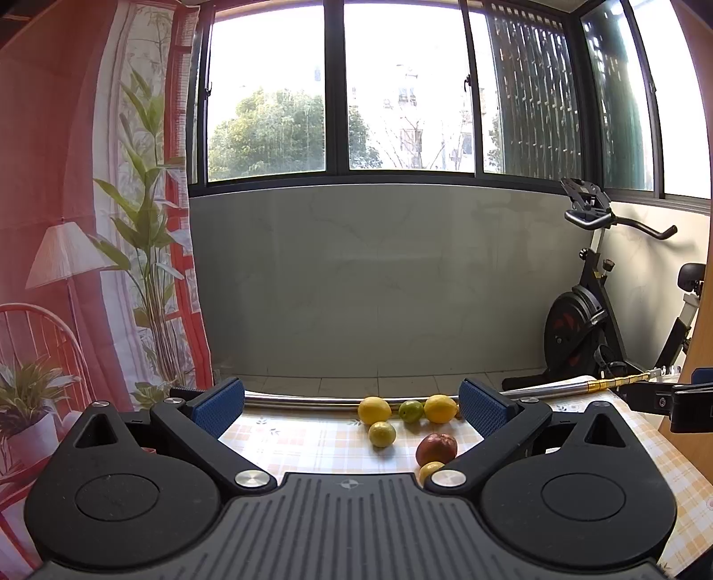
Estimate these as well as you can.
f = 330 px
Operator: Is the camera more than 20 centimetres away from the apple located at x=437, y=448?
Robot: yep
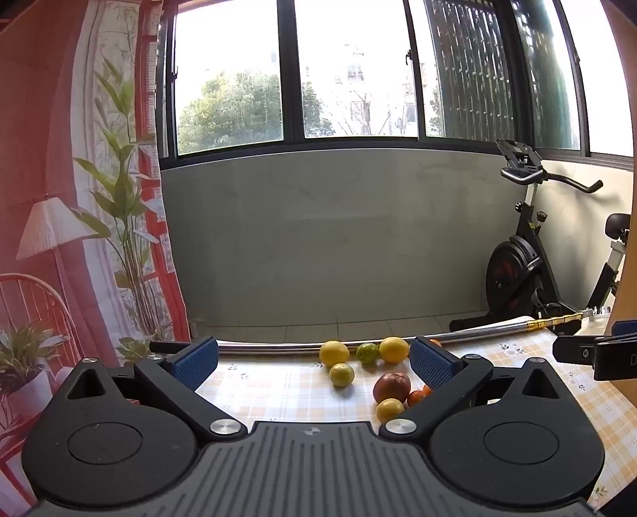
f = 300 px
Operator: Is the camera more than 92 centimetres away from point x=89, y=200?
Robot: nope
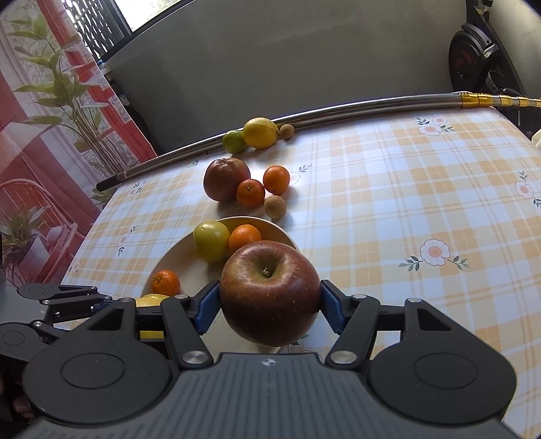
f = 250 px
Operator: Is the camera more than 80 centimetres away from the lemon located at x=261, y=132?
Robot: nope
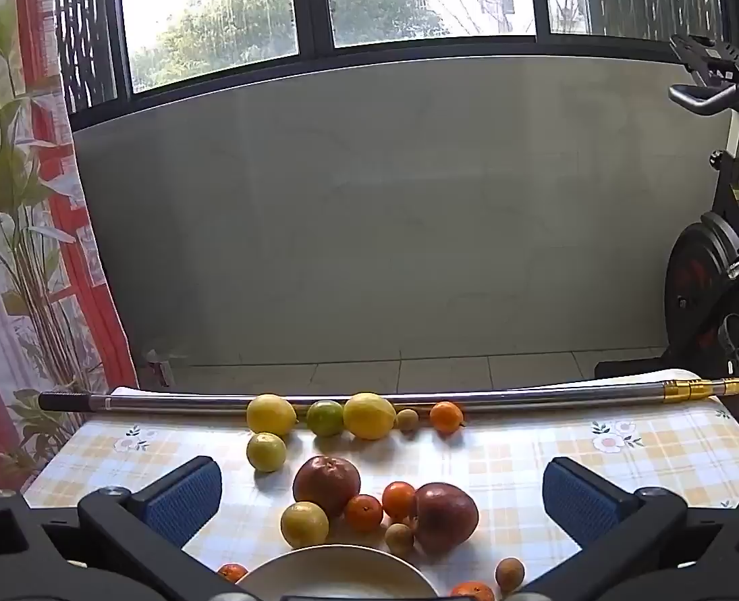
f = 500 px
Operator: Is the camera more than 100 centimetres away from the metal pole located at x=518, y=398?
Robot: nope
